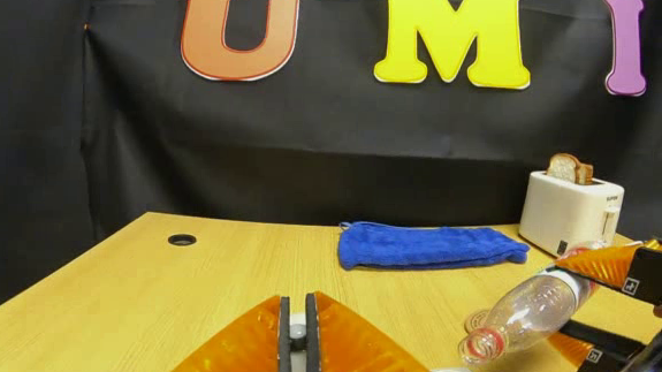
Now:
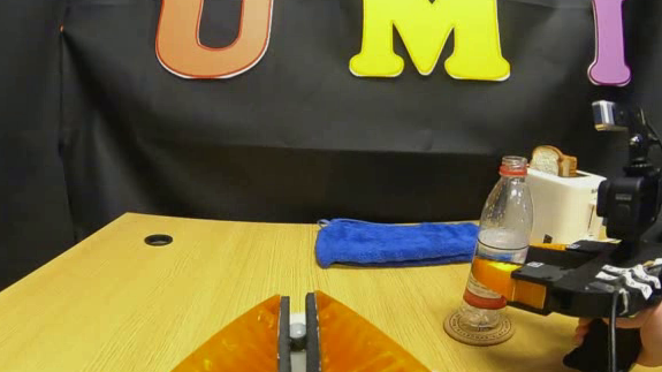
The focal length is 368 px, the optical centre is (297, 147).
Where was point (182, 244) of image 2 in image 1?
[206, 245]
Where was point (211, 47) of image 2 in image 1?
[237, 49]
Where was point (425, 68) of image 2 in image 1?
[448, 75]
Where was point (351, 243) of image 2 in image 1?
[374, 246]
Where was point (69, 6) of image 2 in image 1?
[93, 5]
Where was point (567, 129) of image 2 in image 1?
[584, 137]
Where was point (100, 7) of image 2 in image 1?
[125, 7]
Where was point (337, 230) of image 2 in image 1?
[360, 233]
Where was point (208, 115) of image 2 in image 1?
[233, 117]
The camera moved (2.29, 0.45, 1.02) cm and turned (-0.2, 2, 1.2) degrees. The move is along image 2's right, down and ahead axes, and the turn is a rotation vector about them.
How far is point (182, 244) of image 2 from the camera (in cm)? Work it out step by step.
Same point in image 1: (206, 245)
Lens distortion: too large to triangulate
Estimated depth: about 59.9 cm
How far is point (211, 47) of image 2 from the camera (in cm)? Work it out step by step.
Same point in image 1: (237, 49)
Lens distortion: too large to triangulate
Estimated depth: about 76.1 cm
